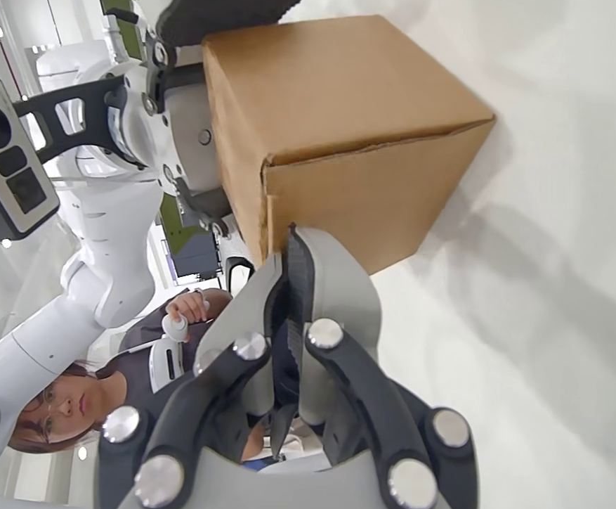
How far does the carton at pixel <345, 125> lie from the point of view of this shot? Answer: 4.1 inches.
I'd like the distance from the camera to the surface at <392, 223>. Answer: 5.7 inches.
closest to cam between the surface at <136, 214> and the surface at <73, 469>? Answer: The surface at <136, 214>.
Measure the carton at pixel <345, 125> to the surface at <136, 214>, straight line. Answer: 13.2 inches.
Distance of the surface at <531, 87> from the lens? Answer: 3.8 inches.
What is the depth value of the surface at <440, 455>? Answer: 2.5 inches.
How long would a straight line from the surface at <440, 455> to the surface at <73, 469> be? Answer: 212.2 inches.
please estimate depth for the surface at <168, 43> Answer: 4.9 inches.
